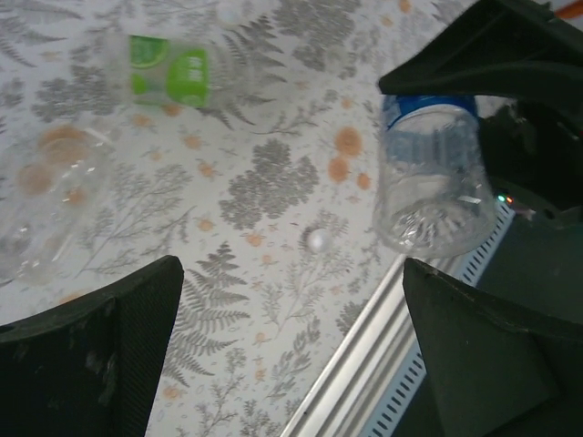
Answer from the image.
Query: Suppose the photo fades out column by column, beginning on the right. Is the green-label bottle near (172, 71) gone before the middle of the picture?
Result: no
Query: With a gradient filter shading the lower part of the frame, which of the aluminium rail near (365, 363) or the green-label bottle near (172, 71) receives heavier shading?
Result: the aluminium rail
Query: After rotating the image 180 degrees, would the aluminium rail near (365, 363) be shown lower than the green-label bottle near (172, 71)?
Result: no
Query: After mirroring the image left-to-right, is the green-label bottle near (172, 71) on the right or left side?
Result: right
Query: Would a sideways shift to the camera's left take the gripper away from or toward the aluminium rail near (365, 363)?
Result: away from
